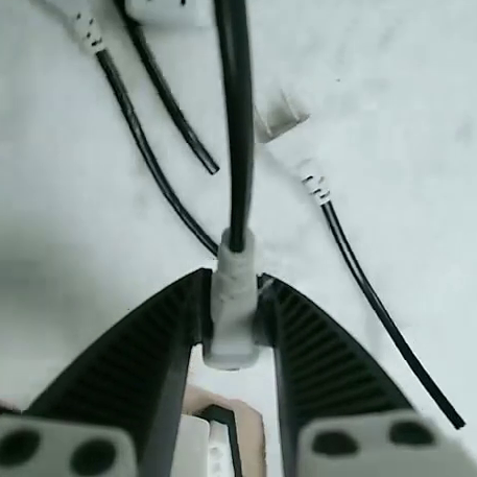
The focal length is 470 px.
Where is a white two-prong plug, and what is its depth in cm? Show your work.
Pixel: (231, 330)
Opposite edges: (211, 297), (257, 301)
Span in pixels = √((257 − 211)² + (301 − 297)²) = 46 px
Actual span ≈ 1.2 cm
Distance = focal length × actual span / span in pixels = 470 × 1.2 / 46 = 12.3 cm
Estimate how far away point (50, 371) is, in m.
0.248
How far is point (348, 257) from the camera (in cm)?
22.6
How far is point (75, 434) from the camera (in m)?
0.074
